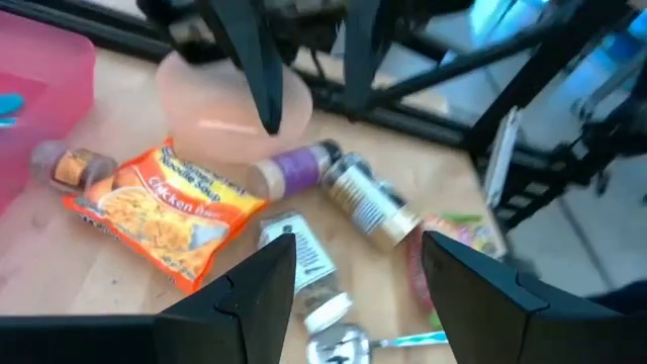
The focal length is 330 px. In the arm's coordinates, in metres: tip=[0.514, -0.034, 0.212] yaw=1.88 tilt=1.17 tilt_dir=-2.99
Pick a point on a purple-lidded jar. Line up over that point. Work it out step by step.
Purple-lidded jar: pixel (294, 171)
Where the gripper would land: below the image
Offset right in the image ≈ 0.008 m
Offset up in the image ≈ 0.196 m
Image right, in the arm's axes = (cos(yaw), sin(yaw)) = (cos(1.88), sin(1.88)) = (-0.304, 0.953)
Image up, in the arm's axes = (-sin(yaw), cos(yaw)) = (-0.953, -0.304)
Move = offset right * image right + offset up * image up = 0.008 * (-0.304, 0.953) + 0.196 * (-0.953, -0.304) = (-0.189, -0.052) m
Target = tip + move = (0.514, -0.034) + (-0.189, -0.052) = (0.325, -0.086) m
Length of the move = sqrt((-0.189)^2 + (-0.052)^2) = 0.196 m
Lined up already (within 0.02 m)? 0.196 >= 0.02, so no
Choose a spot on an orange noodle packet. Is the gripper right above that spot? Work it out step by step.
Orange noodle packet: pixel (167, 213)
Where the gripper would land: below the image
Offset right in the image ≈ -0.096 m
Offset up in the image ≈ 0.117 m
Image right, in the arm's axes = (cos(yaw), sin(yaw)) = (cos(1.88), sin(1.88)) = (-0.304, 0.953)
Image up, in the arm's axes = (-sin(yaw), cos(yaw)) = (-0.953, -0.304)
Move = offset right * image right + offset up * image up = -0.096 * (-0.304, 0.953) + 0.117 * (-0.953, -0.304) = (-0.082, -0.127) m
Target = tip + move = (0.514, -0.034) + (-0.082, -0.127) = (0.432, -0.161) m
Length of the move = sqrt((-0.082)^2 + (-0.127)^2) = 0.151 m
Lined up (within 0.02 m)? 0.151 >= 0.02, so no
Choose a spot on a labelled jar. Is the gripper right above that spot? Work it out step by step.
Labelled jar: pixel (374, 203)
Where the gripper would land: below the image
Offset right in the image ≈ 0.096 m
Offset up in the image ≈ 0.169 m
Image right, in the arm's axes = (cos(yaw), sin(yaw)) = (cos(1.88), sin(1.88)) = (-0.304, 0.953)
Image up, in the arm's axes = (-sin(yaw), cos(yaw)) = (-0.953, -0.304)
Move = offset right * image right + offset up * image up = 0.096 * (-0.304, 0.953) + 0.169 * (-0.953, -0.304) = (-0.190, 0.040) m
Target = tip + move = (0.514, -0.034) + (-0.190, 0.040) = (0.324, 0.006) m
Length of the move = sqrt((-0.190)^2 + 0.040^2) = 0.194 m
Lined up (within 0.02 m)? 0.194 >= 0.02, so no
